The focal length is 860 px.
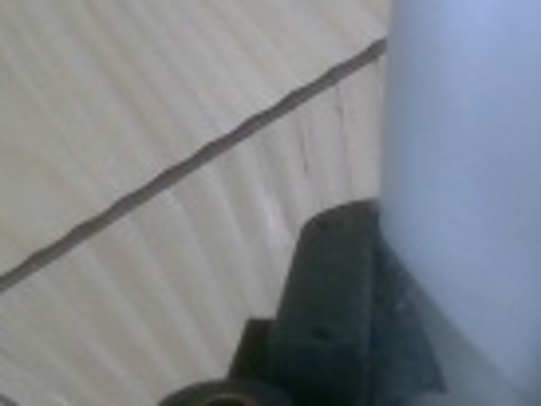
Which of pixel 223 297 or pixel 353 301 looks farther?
pixel 223 297

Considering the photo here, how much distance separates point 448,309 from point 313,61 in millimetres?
166

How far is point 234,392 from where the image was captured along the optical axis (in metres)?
0.07

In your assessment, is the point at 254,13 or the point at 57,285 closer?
the point at 57,285

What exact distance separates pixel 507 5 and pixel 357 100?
0.514 feet

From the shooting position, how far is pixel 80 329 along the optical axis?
21.5 centimetres

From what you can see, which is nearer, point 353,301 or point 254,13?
point 353,301

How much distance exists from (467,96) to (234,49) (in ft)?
0.56

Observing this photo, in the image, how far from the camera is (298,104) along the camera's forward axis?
237 millimetres

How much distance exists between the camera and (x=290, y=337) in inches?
2.91

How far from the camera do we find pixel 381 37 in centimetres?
24.1

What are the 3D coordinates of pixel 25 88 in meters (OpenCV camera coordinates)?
(-0.066, -0.031, 0.249)

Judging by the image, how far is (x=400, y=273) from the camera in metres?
0.09

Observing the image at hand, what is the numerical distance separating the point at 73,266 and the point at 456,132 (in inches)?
6.17

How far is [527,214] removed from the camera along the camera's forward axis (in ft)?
0.27

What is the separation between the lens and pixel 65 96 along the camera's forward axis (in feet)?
0.81

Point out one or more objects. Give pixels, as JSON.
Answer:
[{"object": "clear box", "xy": [159, 313]}]

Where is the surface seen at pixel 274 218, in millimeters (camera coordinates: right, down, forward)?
(2, 4, 223)
